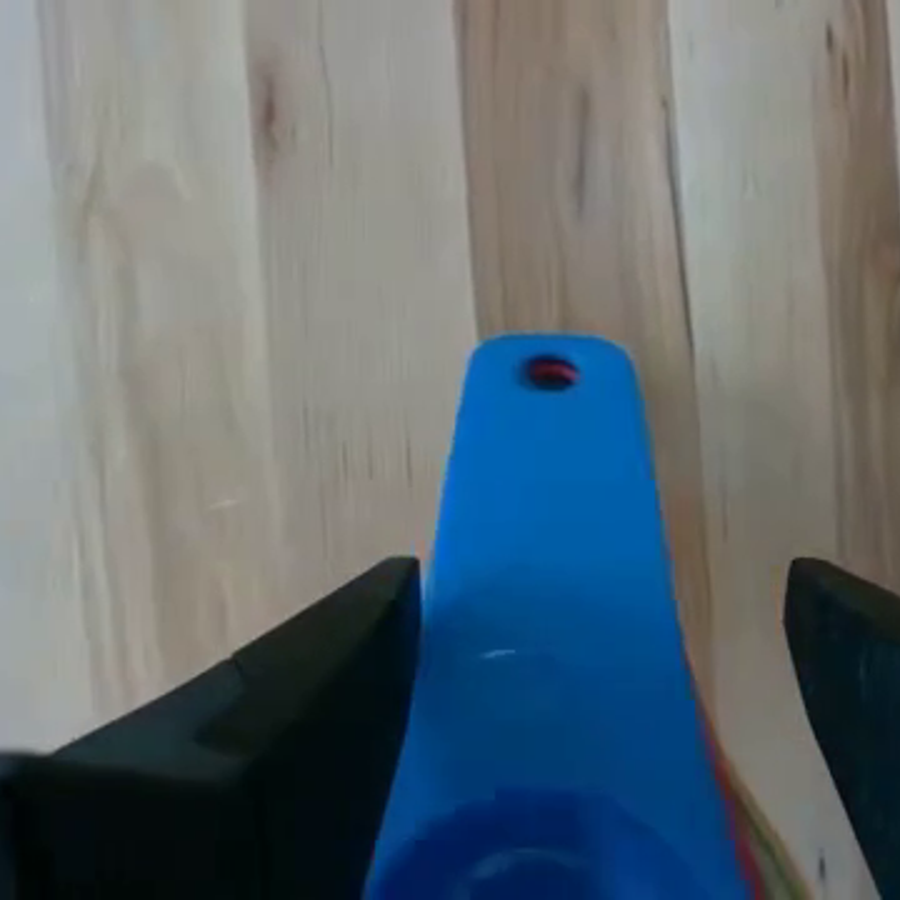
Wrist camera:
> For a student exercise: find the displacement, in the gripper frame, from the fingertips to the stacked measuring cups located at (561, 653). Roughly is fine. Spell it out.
Left eight millimetres; down one millimetre; back twelve millimetres
